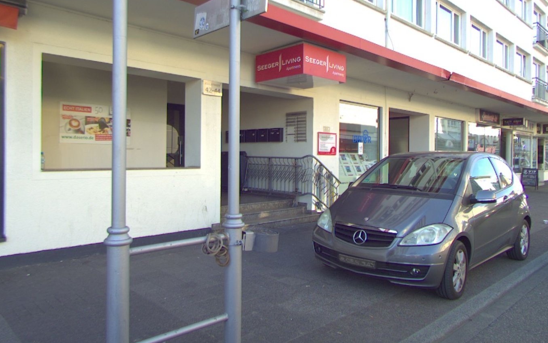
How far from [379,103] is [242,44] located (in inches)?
349

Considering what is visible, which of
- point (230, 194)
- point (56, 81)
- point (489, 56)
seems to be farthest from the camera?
point (489, 56)

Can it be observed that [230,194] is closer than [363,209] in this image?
No

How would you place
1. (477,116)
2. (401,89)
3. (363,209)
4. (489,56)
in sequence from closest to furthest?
(363,209), (401,89), (477,116), (489,56)

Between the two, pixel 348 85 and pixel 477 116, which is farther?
pixel 477 116

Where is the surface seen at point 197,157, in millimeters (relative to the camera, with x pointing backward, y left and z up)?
(-7025, 1354, 242)

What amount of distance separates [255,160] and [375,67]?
3636 millimetres

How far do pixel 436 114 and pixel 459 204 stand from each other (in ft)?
31.7

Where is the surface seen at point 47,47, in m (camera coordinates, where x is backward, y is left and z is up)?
(-5.13, 3.00, 1.58)

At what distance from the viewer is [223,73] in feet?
23.6

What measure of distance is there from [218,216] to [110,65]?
3.03m

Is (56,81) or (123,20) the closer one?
(123,20)

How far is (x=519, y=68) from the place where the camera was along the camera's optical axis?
67.0 ft

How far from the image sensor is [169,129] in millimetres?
8795

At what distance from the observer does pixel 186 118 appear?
7194 mm

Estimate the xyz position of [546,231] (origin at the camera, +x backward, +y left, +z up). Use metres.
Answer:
(-8.53, -5.54, -1.17)

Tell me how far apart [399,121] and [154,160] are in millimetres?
10286

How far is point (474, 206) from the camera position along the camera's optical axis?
4803mm

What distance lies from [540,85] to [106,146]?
24516 millimetres

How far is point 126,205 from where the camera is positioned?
6.00 metres

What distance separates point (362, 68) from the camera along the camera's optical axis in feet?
30.6

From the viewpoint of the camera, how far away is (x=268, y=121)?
33.2 ft

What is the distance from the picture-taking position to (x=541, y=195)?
1663 centimetres
